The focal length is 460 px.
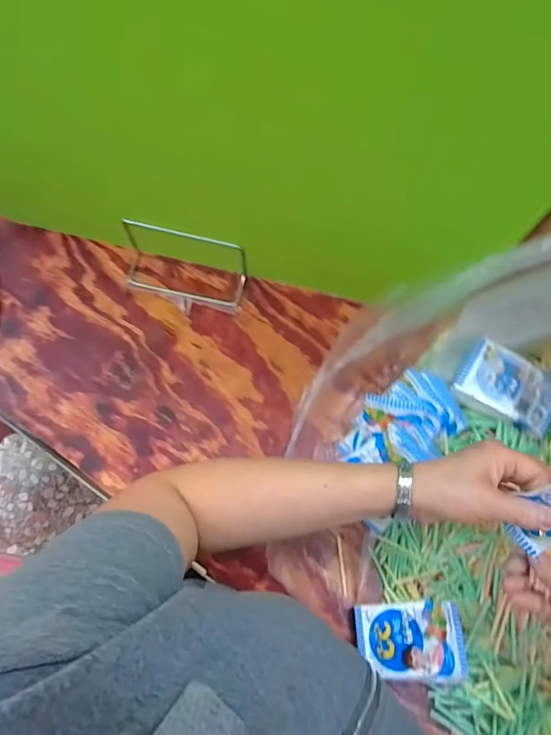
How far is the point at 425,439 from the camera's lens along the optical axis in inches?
19.83

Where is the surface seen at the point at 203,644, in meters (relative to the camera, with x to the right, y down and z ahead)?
(-0.039, 0.153, 0.248)

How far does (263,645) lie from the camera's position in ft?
0.878

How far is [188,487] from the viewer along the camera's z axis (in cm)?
36.9

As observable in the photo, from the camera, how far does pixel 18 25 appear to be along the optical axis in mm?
666

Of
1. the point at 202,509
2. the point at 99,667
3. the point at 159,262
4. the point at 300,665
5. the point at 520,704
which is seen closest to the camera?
the point at 99,667

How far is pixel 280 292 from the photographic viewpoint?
61.9 centimetres

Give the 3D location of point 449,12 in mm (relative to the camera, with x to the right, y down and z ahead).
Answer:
(167, -337, 448)

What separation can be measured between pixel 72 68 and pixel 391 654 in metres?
0.920

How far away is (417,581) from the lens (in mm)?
488

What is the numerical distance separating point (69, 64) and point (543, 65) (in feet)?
2.206

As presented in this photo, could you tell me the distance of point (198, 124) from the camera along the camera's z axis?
895 mm

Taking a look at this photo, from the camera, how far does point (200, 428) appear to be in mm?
556

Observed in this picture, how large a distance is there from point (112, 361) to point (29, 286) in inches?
6.07

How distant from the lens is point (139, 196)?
3.027 ft

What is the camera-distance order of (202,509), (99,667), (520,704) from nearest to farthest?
1. (99,667)
2. (202,509)
3. (520,704)

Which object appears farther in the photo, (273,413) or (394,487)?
(273,413)

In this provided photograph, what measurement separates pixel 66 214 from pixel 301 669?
84.9 centimetres

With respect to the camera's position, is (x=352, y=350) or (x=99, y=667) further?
(x=352, y=350)

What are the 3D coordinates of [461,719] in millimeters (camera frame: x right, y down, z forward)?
(194, 366, 458)

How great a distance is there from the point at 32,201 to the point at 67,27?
0.261 meters

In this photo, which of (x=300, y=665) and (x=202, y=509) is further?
(x=202, y=509)

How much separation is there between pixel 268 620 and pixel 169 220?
853 millimetres
